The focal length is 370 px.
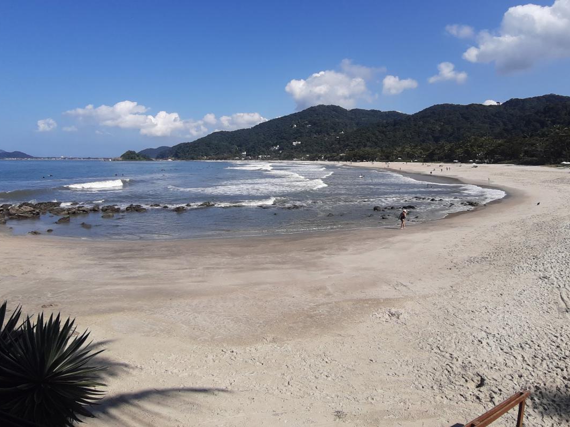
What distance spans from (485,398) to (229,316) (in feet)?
15.7

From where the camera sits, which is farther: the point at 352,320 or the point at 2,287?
the point at 2,287

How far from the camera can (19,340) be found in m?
3.73

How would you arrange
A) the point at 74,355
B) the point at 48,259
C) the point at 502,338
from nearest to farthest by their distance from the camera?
the point at 74,355 → the point at 502,338 → the point at 48,259

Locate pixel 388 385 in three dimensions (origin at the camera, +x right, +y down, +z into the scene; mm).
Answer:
(1456, 2428, 5116)

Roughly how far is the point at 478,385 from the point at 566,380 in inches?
47.2

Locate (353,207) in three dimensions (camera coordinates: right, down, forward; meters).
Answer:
(4.90, -0.39, 26.08)

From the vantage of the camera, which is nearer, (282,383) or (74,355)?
(74,355)

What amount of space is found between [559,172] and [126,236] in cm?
4639

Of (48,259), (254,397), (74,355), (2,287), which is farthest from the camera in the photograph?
(48,259)

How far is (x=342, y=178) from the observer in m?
57.3

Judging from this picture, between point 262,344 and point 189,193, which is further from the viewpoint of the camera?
point 189,193

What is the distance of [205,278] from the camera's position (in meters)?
10.4

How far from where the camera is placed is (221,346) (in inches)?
252

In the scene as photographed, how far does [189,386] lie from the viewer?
5.26 metres

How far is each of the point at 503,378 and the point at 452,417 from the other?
1.26 meters

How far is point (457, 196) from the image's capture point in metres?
30.5

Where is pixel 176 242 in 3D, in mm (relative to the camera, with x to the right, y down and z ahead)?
(-4663, 1236, 16158)

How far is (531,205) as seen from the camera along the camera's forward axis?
21664mm

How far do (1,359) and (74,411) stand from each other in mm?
894

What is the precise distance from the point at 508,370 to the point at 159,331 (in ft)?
19.3

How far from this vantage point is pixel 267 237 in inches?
657

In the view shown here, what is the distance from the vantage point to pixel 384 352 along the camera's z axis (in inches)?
235
